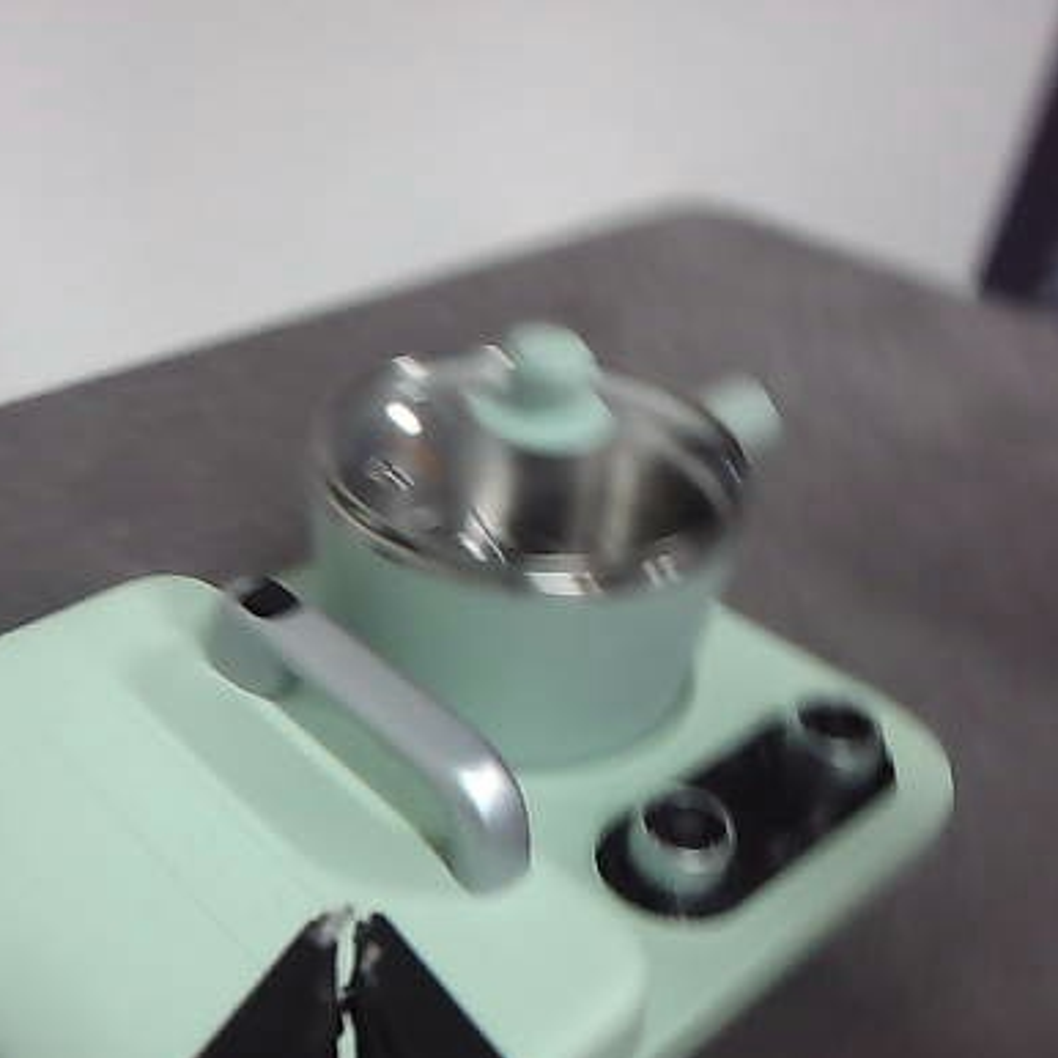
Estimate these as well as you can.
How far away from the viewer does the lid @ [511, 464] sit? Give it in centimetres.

43.7

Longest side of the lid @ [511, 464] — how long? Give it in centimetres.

15.7

